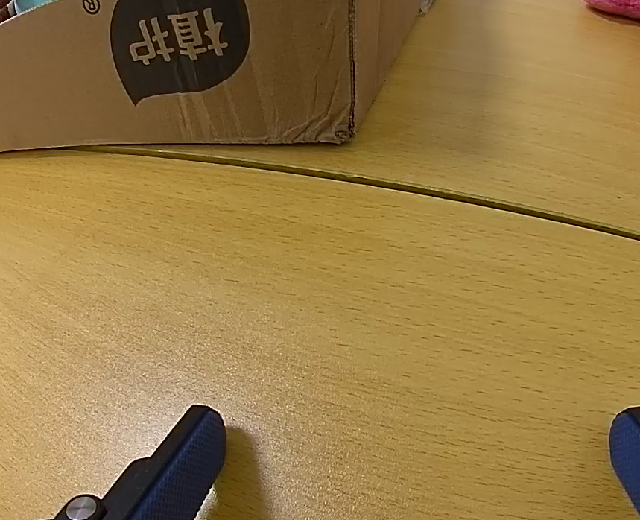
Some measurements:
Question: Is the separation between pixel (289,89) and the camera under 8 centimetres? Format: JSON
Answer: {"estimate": false}

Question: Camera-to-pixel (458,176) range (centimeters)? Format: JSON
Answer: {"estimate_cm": 16.1}

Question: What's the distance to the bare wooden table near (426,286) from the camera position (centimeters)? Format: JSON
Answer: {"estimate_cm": 13.5}

